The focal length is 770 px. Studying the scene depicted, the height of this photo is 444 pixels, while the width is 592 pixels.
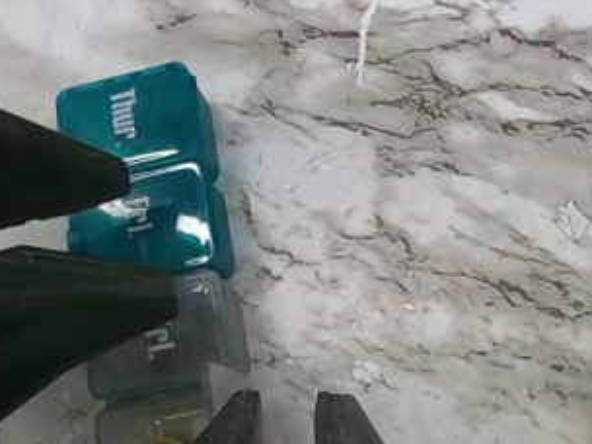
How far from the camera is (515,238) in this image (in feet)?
0.667

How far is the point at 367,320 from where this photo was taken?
0.671ft

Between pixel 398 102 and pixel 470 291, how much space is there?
5.8 cm

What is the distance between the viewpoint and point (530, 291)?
0.198 meters

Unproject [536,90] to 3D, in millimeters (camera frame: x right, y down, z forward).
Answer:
(66, -36, 213)

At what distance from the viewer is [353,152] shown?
8.60 inches

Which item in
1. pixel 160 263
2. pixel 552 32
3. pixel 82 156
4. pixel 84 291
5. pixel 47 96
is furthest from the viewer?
pixel 47 96

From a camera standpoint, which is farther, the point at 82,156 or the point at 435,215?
the point at 435,215

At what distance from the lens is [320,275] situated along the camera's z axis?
210 millimetres

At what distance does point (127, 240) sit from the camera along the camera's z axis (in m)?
0.199

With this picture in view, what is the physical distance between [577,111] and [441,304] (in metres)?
0.065

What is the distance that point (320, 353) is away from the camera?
204mm

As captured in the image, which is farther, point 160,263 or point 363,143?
point 363,143

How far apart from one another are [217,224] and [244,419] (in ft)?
0.271

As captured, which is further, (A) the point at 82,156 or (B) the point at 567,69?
(B) the point at 567,69

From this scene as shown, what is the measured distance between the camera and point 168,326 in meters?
0.190

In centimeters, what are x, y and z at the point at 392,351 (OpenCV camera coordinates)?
(2.6, 3.4, 20.1)

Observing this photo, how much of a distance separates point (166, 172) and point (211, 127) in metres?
0.020

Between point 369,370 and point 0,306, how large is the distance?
10.0cm

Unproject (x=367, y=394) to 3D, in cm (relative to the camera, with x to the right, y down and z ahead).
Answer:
(1.9, 4.6, 19.9)

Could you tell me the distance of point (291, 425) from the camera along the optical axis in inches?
7.89

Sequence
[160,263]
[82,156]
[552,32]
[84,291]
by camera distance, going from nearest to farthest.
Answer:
[84,291]
[82,156]
[160,263]
[552,32]

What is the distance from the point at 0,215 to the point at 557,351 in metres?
0.139
